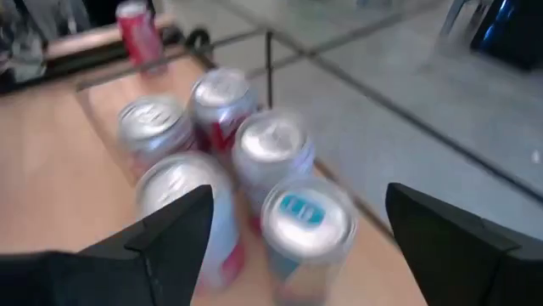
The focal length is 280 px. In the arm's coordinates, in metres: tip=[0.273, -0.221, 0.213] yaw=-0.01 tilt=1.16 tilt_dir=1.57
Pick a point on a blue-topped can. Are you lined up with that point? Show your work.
Blue-topped can: pixel (306, 223)
Spot straight below the gripper: (292, 249)
Gap right in the picture ≈ 0.009 m
Gap up in the picture ≈ 0.014 m
Picture right, in the arm's axes = (cos(yaw), sin(yaw)) = (cos(-0.01), sin(-0.01)) = (1.000, -0.010)
Picture up, in the arm's axes = (-sin(yaw), cos(yaw)) = (0.010, 1.000)
Move = gap right × picture right + gap up × picture up = 0.009 × (1.000, -0.010) + 0.014 × (0.010, 1.000) = (0.009, 0.014) m
Target = tip + move = (0.273, -0.221) + (0.009, 0.014) = (0.282, -0.207) m
Length of the move = √(0.009² + 0.014²) = 0.017 m
Lined up (within 0.02 m)? 0.017 < 0.02, so yes
